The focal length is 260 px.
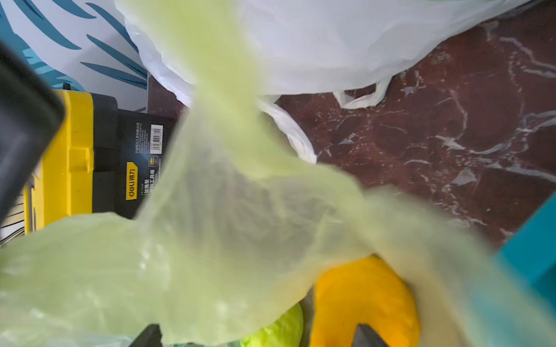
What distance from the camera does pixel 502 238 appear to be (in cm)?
19.4

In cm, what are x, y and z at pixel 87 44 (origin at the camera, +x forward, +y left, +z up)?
(46.3, 34.8, 21.9)

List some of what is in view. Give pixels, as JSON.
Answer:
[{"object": "orange-yellow fruit", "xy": [361, 314]}]

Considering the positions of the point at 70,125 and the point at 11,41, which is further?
the point at 11,41

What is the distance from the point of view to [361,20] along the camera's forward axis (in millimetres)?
167

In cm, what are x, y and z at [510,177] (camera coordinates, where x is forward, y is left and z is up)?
(19.2, -15.5, -0.3)

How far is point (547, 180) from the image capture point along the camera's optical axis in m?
0.182

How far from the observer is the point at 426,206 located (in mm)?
220

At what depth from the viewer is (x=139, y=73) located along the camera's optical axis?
21.37 inches

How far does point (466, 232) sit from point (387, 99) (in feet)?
0.371

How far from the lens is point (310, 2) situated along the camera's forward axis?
161mm

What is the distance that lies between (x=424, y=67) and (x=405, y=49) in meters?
0.049

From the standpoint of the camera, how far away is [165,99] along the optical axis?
1.474 ft

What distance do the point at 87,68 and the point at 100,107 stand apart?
0.739 ft

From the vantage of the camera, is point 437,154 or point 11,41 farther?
point 11,41

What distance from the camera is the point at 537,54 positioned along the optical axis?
0.185 metres

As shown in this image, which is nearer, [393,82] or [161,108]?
[393,82]

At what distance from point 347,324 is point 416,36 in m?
0.165
